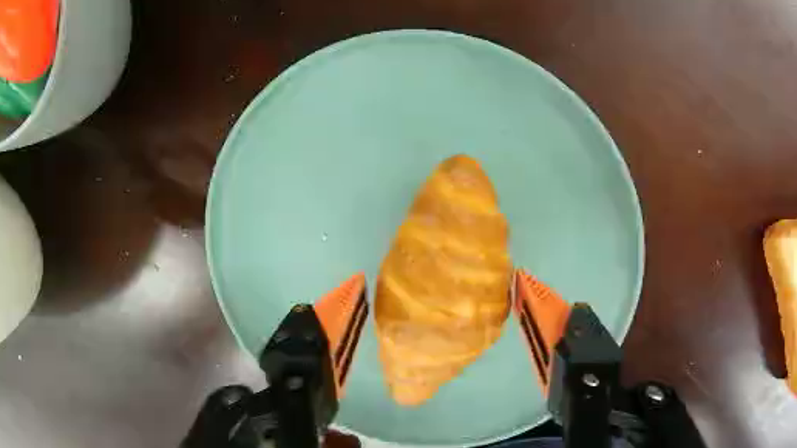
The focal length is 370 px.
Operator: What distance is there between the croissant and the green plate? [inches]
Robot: Approximately 4.4in
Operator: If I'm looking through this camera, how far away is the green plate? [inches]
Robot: Approximately 8.1in
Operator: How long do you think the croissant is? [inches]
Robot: Approximately 4.8in
